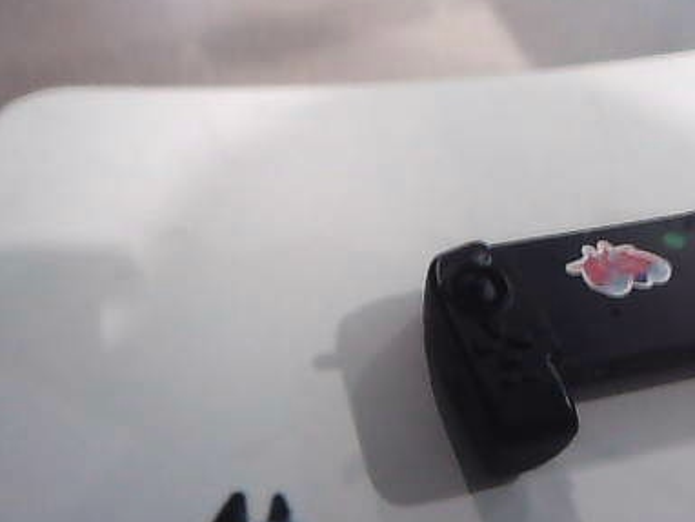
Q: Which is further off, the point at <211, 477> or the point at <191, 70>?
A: The point at <191, 70> is more distant.
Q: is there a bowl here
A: No.
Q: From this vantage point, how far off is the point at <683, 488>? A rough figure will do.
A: That's 37 centimeters.
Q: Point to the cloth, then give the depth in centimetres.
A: I don't see the cloth anywhere in the frame.
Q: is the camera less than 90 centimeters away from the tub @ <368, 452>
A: I can't tell, because I don't see any tub.
